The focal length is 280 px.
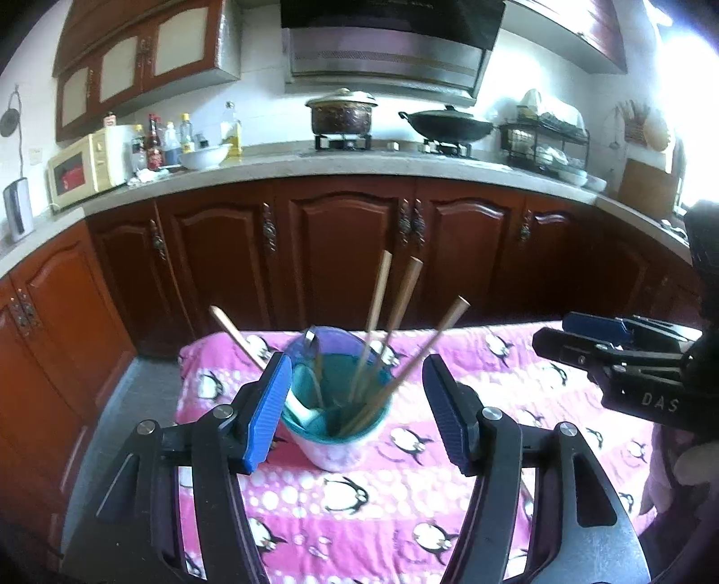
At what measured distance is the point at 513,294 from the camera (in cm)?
95.7

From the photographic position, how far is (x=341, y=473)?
0.28 meters

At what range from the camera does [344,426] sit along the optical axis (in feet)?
0.91

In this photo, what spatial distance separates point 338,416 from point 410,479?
12.1 centimetres

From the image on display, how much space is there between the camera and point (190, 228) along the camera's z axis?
2.414 feet

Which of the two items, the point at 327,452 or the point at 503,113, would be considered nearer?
the point at 327,452

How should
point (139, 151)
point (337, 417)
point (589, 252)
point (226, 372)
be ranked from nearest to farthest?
point (337, 417) < point (226, 372) < point (139, 151) < point (589, 252)

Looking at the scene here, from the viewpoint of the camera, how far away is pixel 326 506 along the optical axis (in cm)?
24.4

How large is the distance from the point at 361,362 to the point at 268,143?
1181mm

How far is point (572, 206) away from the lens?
76.7 cm

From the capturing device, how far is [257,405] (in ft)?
0.28

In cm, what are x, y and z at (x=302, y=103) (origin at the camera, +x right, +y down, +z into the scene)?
(-23.6, -84.9, 101.1)

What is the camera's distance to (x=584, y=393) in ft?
1.12

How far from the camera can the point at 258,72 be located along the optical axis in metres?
0.90

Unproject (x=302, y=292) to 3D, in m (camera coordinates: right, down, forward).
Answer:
(-0.172, -0.006, 0.891)

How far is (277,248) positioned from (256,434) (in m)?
0.77

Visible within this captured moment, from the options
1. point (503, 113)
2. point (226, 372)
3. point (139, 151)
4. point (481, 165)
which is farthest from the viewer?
point (503, 113)

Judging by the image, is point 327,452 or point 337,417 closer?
point 327,452

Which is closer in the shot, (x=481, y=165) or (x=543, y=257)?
(x=481, y=165)

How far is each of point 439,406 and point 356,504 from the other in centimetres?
24.8

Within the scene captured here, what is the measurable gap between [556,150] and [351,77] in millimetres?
1034

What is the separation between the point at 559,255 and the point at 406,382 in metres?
0.92

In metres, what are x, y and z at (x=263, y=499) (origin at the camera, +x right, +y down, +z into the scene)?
(-0.106, 0.238, 0.242)
